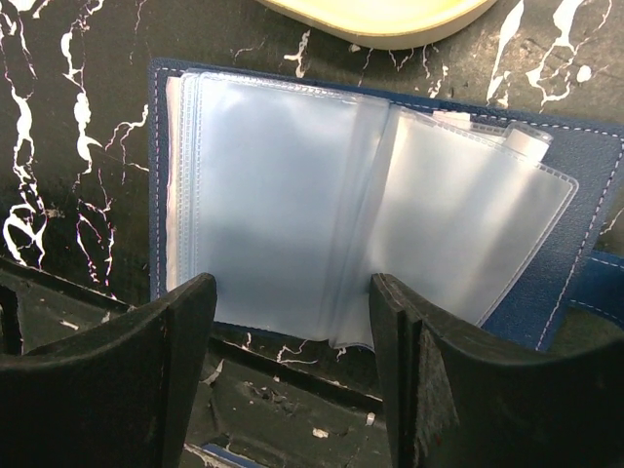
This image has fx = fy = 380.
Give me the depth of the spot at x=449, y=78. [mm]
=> roughly 126 mm
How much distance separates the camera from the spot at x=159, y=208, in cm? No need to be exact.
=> roughly 17 cm
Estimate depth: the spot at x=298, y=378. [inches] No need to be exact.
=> roughly 7 in
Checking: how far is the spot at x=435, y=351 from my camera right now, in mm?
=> roughly 77 mm
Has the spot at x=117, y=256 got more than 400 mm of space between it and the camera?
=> no
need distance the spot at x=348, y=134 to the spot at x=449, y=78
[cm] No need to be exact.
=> roughly 4 cm
